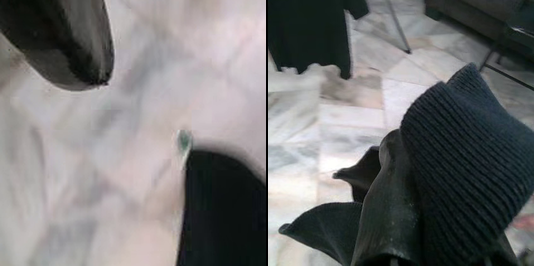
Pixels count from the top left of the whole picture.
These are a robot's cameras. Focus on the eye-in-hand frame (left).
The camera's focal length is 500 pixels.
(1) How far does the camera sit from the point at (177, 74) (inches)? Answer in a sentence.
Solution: The point at (177, 74) lies at roughly 32 inches from the camera.
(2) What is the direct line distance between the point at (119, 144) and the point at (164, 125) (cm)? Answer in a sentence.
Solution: A straight line from the point at (119, 144) to the point at (164, 125) would be 9 centimetres long.
